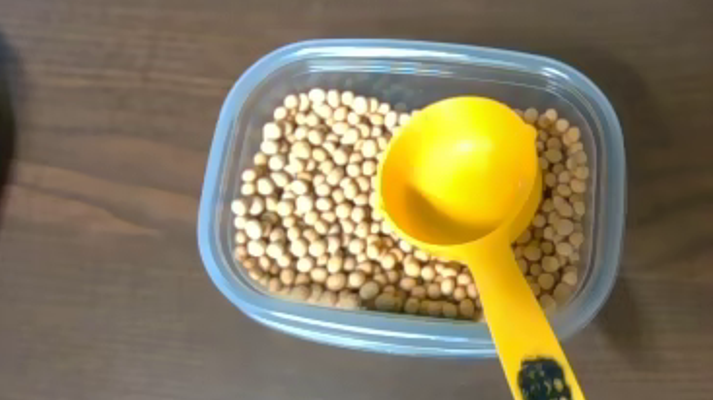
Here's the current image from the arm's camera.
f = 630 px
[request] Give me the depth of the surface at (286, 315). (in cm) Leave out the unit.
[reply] 23.6
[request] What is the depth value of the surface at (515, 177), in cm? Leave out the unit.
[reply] 24.1
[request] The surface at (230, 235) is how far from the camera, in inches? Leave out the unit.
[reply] 10.0
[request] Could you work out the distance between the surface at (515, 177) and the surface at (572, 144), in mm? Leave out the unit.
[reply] 29
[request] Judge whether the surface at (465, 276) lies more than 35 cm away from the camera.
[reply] no
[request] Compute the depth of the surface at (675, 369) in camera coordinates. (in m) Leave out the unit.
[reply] 0.263
